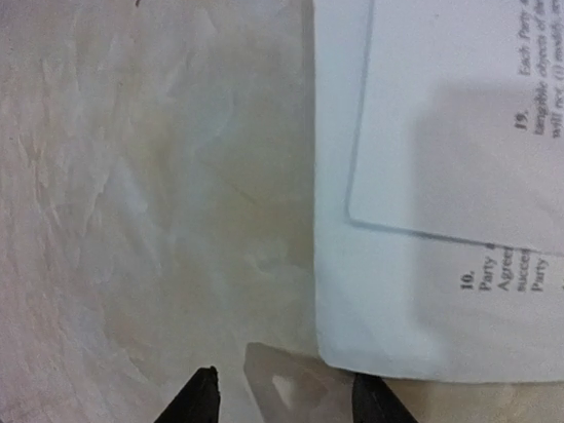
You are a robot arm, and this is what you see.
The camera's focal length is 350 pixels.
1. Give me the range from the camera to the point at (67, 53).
5.4 in
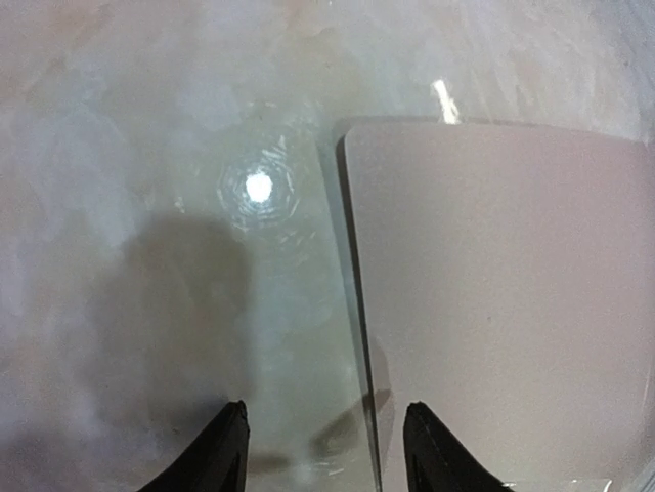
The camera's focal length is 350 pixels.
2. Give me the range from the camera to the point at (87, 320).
3.3 in
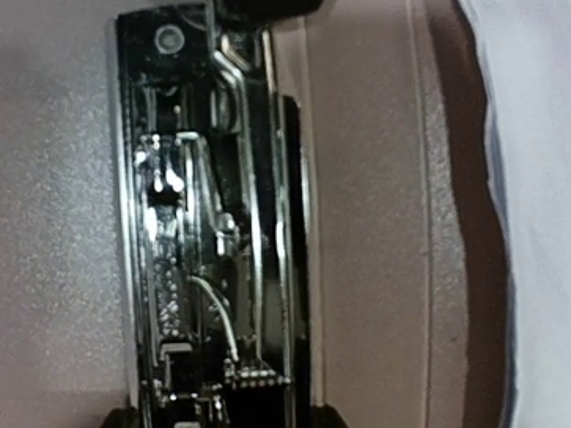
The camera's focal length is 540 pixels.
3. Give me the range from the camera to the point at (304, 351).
3.6 in
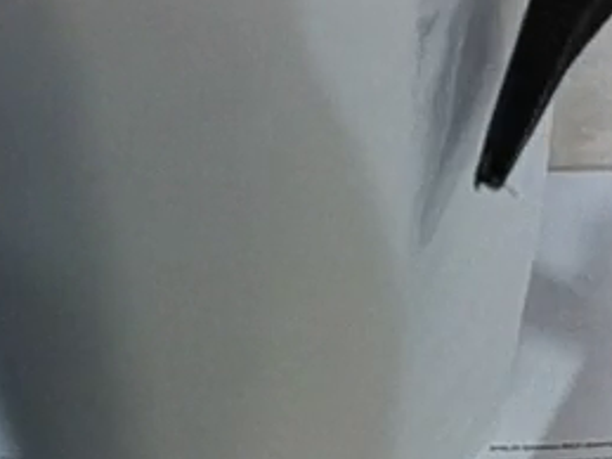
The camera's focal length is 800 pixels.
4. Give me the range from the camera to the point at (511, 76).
5.7 in
